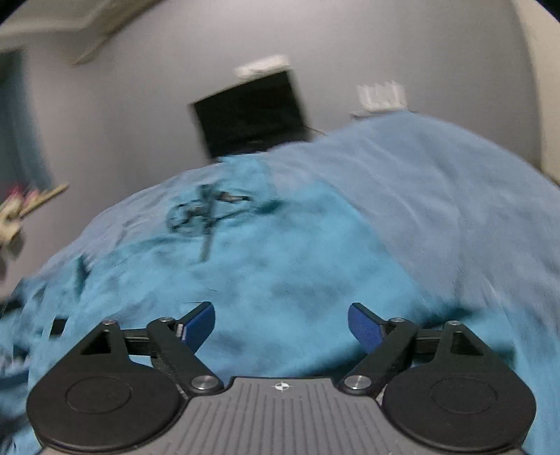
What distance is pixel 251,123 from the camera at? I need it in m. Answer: The distance from the camera to pixel 251,123 is 1.690 metres.
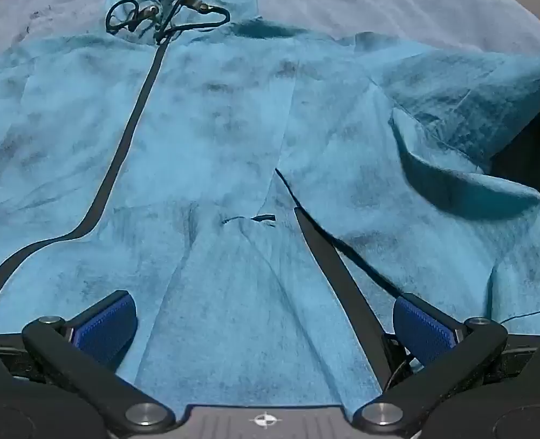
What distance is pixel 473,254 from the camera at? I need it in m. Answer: The distance from the camera to pixel 473,254 is 0.225 metres.
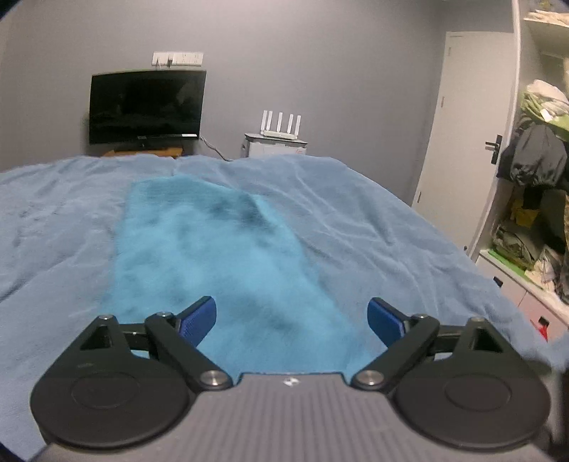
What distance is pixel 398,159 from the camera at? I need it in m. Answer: The distance from the camera to pixel 398,159 is 2.284 metres.
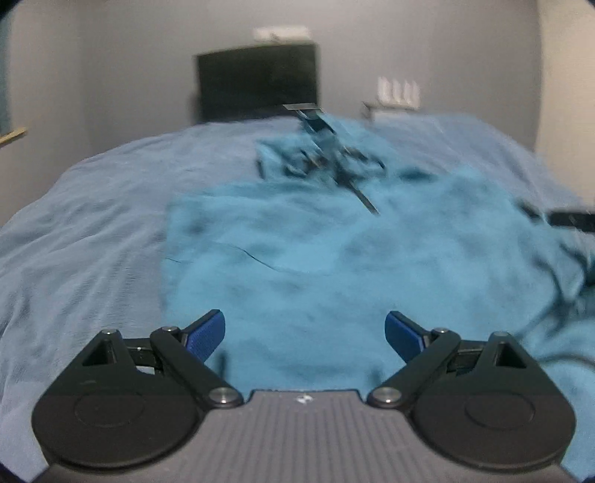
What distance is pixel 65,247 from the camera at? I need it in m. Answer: The distance from the camera to pixel 65,247 is 0.320 metres.
